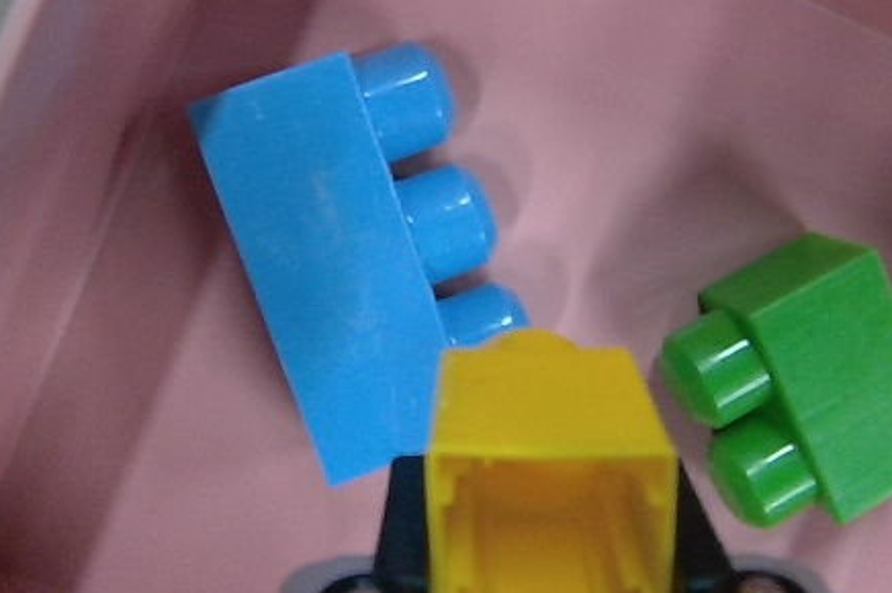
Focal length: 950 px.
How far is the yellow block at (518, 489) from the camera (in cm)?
12.2
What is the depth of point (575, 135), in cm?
25.9
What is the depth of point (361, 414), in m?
0.221
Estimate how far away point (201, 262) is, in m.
0.246
